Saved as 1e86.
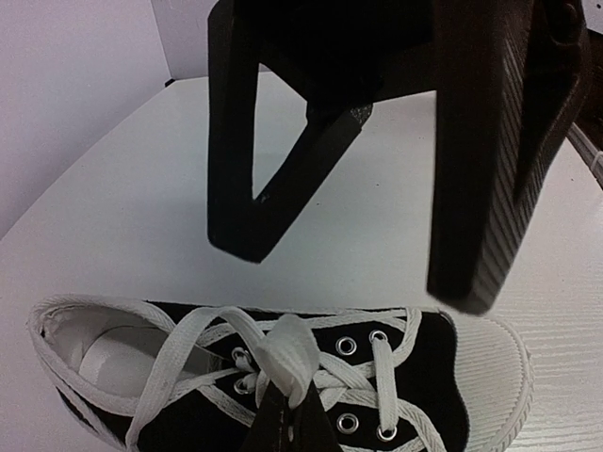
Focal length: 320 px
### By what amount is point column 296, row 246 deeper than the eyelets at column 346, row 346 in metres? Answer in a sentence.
Point column 296, row 246 is more remote from the camera than the eyelets at column 346, row 346 by 0.115 m.

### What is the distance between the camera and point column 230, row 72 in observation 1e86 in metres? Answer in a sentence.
Point column 230, row 72 in observation 1e86 lies at roughly 0.076 m from the camera.

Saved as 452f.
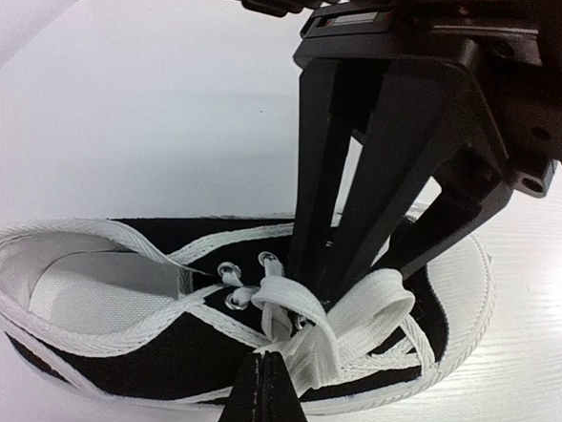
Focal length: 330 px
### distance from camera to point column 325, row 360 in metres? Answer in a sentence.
The range from the camera to point column 325, row 360 is 0.089 m.

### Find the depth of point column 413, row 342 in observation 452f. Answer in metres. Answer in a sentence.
Point column 413, row 342 in observation 452f sits 0.119 m from the camera.

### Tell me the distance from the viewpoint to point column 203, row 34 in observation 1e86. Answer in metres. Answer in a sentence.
Point column 203, row 34 in observation 1e86 appears at a camera distance of 0.601 m.

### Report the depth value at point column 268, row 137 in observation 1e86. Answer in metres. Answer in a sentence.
Point column 268, row 137 in observation 1e86 sits 0.371 m from the camera.

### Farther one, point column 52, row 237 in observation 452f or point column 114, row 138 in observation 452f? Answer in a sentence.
Between point column 52, row 237 in observation 452f and point column 114, row 138 in observation 452f, the greater distance from the camera belongs to point column 114, row 138 in observation 452f.

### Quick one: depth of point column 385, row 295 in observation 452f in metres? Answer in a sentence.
From where the picture was taken, point column 385, row 295 in observation 452f is about 0.085 m away.

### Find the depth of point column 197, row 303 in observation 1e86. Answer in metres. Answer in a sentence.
The distance between the lens and point column 197, row 303 in observation 1e86 is 0.211 m.

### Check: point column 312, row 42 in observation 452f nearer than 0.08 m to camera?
No

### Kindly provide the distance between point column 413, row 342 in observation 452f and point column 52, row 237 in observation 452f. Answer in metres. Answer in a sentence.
In the real scene, point column 413, row 342 in observation 452f and point column 52, row 237 in observation 452f are separated by 0.151 m, point to point.

